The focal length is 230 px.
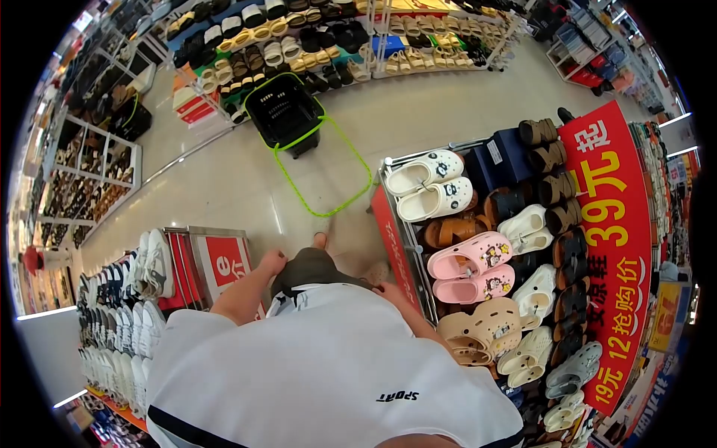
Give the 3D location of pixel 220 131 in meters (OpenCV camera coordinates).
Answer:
(-1.157, -0.850, 1.596)

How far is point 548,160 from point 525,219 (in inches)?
9.31

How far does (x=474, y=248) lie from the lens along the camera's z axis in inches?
22.83

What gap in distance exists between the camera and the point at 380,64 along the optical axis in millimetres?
1452

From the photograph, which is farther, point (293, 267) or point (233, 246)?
point (233, 246)

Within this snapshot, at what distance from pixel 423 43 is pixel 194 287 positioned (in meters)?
2.325

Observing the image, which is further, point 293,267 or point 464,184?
point 293,267

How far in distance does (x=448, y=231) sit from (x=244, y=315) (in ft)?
1.974

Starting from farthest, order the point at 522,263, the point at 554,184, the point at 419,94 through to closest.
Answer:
the point at 419,94 > the point at 522,263 > the point at 554,184

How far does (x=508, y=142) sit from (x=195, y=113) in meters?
1.914

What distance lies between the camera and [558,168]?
579 mm

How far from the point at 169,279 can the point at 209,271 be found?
24.9 centimetres

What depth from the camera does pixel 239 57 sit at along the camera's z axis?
3.317 feet

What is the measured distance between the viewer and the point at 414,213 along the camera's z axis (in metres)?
0.668

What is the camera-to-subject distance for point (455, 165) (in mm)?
624

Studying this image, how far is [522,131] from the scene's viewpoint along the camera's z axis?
0.573 m

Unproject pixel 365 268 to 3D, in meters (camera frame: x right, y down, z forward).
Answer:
(0.067, 0.256, 1.495)

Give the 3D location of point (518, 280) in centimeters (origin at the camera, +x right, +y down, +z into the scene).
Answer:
(59.4, 18.5, 66.2)

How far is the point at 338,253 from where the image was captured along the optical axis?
153.0 centimetres

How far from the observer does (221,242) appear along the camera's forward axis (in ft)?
3.523

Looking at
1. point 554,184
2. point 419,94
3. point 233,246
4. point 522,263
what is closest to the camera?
point 554,184

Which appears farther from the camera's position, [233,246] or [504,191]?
[233,246]

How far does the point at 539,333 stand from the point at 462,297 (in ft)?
1.398
